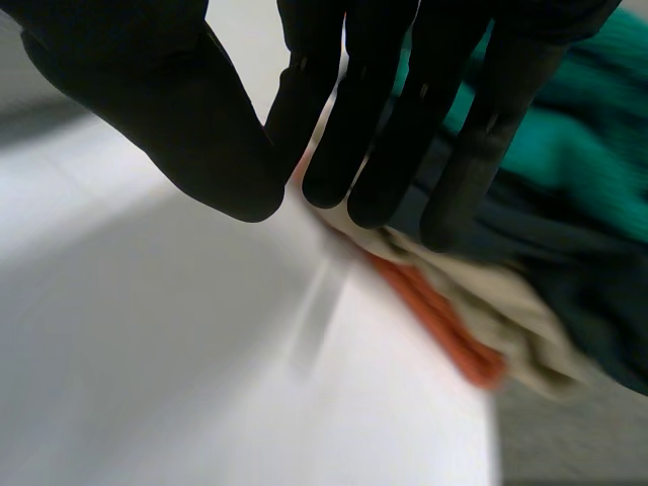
### which one closer to camera, the surface at (644, 306) or the surface at (73, 342)?
the surface at (73, 342)

### which one closer to camera, the surface at (22, 423) or the surface at (430, 454)?
the surface at (22, 423)

